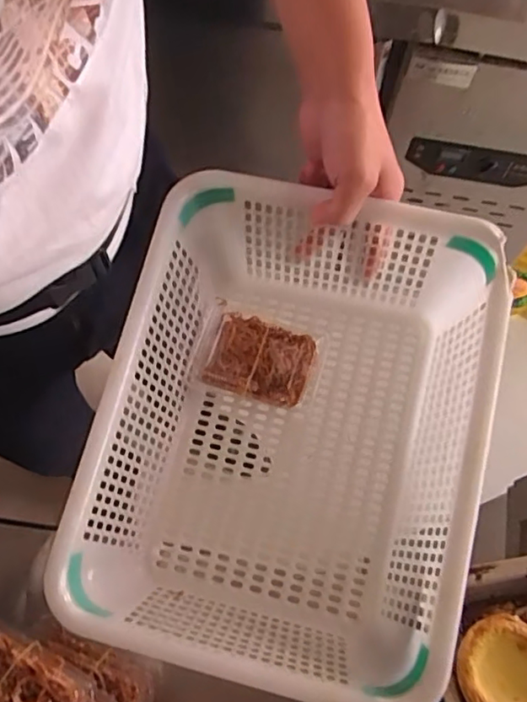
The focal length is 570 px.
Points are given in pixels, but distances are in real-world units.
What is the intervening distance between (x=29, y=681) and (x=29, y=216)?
0.990 feet

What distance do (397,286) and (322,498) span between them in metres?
0.208

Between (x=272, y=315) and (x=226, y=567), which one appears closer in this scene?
(x=226, y=567)

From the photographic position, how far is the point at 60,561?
390 millimetres

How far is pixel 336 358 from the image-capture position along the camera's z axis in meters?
0.553

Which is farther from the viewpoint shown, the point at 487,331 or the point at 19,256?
the point at 487,331

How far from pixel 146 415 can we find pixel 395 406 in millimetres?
227

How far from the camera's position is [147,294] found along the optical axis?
1.535 ft

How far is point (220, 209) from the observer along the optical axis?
20.69 inches

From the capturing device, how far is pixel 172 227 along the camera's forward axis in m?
0.495

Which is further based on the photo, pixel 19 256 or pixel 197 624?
pixel 197 624

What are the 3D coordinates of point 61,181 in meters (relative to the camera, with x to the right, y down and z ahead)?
(-0.120, -0.097, 0.359)

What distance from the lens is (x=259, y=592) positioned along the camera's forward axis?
1.549 ft

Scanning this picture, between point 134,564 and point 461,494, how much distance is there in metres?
0.276

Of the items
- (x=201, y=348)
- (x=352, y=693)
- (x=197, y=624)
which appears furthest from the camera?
(x=201, y=348)

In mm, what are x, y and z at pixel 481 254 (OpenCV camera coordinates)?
(171, -72, 466)

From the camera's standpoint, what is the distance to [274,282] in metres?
0.584

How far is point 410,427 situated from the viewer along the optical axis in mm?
515

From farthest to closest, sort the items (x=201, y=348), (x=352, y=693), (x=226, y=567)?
(x=201, y=348) → (x=226, y=567) → (x=352, y=693)

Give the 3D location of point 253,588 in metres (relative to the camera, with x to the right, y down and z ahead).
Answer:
(-0.009, 0.211, 0.475)

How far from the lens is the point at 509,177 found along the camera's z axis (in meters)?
1.021

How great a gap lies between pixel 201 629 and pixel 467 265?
1.168 feet

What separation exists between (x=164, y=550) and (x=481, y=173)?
0.848 m
